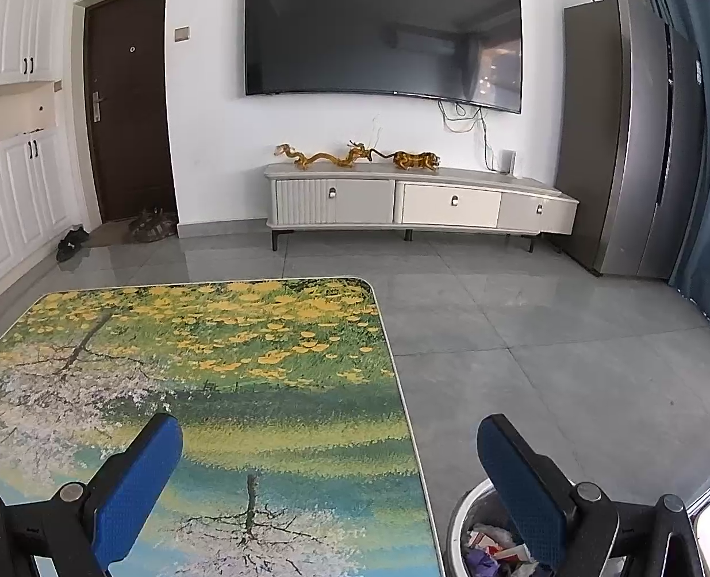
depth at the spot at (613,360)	109.2 centimetres.
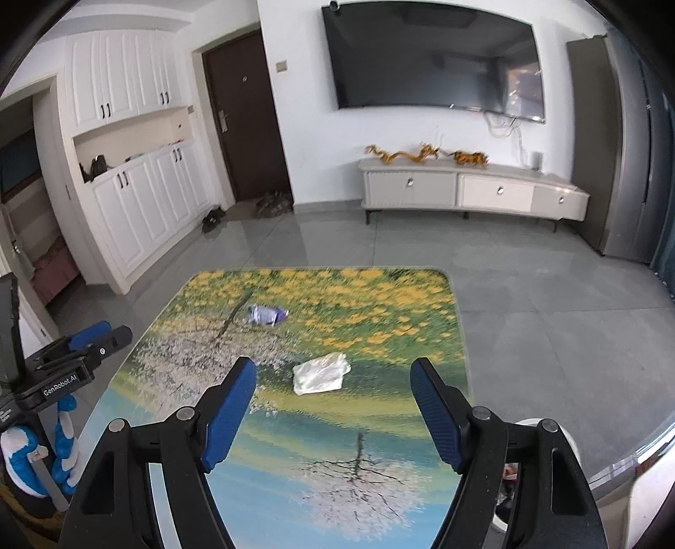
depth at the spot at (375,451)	23.9 centimetres.
